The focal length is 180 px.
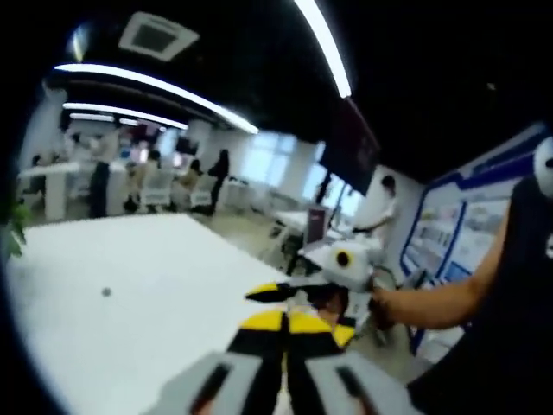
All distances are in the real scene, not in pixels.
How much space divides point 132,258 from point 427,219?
394.6cm

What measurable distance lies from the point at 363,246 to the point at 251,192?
4.466 m

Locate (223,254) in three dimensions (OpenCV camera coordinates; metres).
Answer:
(-0.288, 0.137, 0.804)

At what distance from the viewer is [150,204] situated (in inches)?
81.13

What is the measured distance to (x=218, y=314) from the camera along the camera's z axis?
17.84 inches

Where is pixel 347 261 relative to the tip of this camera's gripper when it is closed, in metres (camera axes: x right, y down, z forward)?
(0.093, 0.002, 0.123)

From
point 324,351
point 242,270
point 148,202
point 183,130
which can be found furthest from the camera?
point 183,130

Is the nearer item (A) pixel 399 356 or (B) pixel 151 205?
(A) pixel 399 356

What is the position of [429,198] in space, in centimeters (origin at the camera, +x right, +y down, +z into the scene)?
(306.3, -57.0, 293.9)

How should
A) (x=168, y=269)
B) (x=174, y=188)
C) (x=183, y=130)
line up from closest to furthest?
(x=168, y=269) → (x=174, y=188) → (x=183, y=130)

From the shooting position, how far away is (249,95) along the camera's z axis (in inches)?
126.30

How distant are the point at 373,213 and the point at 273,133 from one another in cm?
338.5

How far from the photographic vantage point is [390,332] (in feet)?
5.184

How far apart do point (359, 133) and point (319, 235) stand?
0.589 m

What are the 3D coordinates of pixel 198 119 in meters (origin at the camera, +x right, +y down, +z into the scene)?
(-2.831, -3.430, 4.675)

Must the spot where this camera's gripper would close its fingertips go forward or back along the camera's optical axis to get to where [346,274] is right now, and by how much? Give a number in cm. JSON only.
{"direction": "forward", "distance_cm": 11.6}

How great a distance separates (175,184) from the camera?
2.589 metres

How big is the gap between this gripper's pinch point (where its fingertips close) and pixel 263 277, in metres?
0.650

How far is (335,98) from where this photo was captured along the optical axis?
2.632 meters

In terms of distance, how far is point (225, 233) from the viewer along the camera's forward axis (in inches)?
116.28

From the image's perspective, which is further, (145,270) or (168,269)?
(168,269)

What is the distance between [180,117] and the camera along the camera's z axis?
4.219 meters

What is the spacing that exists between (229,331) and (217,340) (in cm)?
4.9

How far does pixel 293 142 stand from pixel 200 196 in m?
2.903

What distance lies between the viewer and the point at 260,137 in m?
4.760

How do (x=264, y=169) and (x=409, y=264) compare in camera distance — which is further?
(x=264, y=169)

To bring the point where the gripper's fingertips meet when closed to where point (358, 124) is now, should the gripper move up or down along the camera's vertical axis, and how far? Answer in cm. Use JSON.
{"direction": "up", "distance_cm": 54.2}
